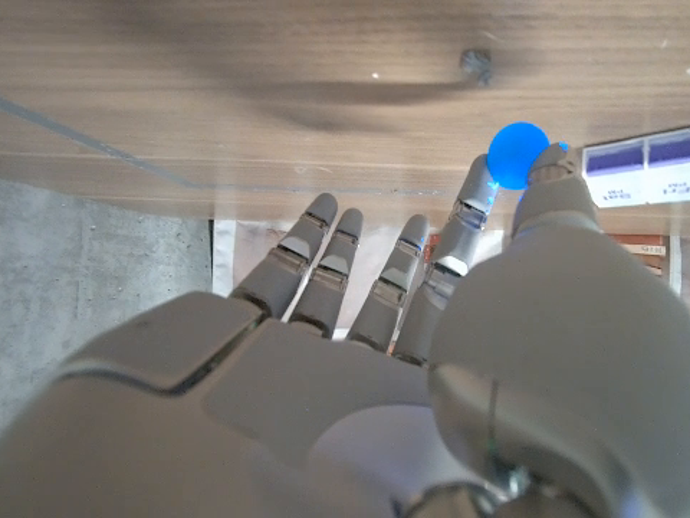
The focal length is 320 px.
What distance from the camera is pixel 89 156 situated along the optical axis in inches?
11.97

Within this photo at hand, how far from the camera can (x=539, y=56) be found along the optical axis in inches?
4.80

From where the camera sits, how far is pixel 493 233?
1.863 ft

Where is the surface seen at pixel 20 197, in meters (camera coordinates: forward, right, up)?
(0.441, -0.385, 0.067)

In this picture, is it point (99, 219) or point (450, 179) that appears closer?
point (450, 179)

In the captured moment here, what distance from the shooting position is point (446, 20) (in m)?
0.111

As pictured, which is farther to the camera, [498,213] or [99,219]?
[99,219]

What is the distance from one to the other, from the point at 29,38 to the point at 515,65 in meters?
0.198

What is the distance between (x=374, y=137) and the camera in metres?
0.211

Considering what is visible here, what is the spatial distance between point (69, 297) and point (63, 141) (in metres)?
0.314

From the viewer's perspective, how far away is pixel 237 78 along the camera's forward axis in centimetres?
16.1

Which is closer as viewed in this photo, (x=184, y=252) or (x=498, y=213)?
(x=498, y=213)

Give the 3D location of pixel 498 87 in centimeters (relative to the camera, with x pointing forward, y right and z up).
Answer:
(14.4, 7.2, 7.4)

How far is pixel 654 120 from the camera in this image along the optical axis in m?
0.155

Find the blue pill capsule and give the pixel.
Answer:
(518, 148)

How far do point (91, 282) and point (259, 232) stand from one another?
260 millimetres

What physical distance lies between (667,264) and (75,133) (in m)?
0.816

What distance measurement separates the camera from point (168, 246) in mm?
684
